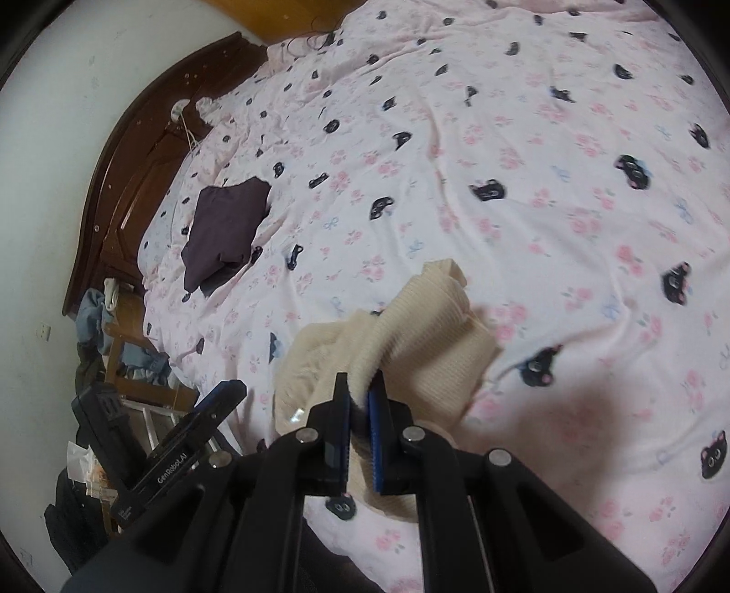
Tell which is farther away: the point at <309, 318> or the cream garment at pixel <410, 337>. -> The point at <309, 318>
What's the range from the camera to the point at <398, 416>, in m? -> Roughly 0.091 m
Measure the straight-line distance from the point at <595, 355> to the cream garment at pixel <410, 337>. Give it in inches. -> Roughly 4.5 in
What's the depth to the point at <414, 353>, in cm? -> Roughly 12.9 cm
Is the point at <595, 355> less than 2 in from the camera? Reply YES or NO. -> NO
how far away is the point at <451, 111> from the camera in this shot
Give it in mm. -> Roughly 262 mm
